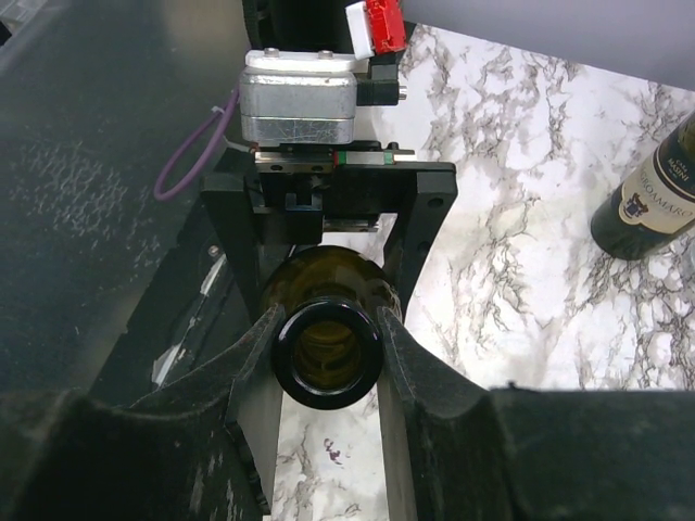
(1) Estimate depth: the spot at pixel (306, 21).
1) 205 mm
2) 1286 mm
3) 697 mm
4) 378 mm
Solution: 1
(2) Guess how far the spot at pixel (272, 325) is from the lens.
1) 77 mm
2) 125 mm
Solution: 2
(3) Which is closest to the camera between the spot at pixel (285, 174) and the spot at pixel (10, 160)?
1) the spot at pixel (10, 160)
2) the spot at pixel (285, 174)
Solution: 2
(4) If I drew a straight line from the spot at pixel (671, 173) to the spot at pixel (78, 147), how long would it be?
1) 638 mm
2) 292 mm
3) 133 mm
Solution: 1
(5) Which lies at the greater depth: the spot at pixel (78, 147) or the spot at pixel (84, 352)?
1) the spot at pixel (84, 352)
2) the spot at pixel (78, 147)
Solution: 2
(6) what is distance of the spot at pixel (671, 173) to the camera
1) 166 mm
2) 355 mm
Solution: 2
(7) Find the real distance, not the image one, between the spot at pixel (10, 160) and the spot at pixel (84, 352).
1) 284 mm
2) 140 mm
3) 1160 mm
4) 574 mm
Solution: 1
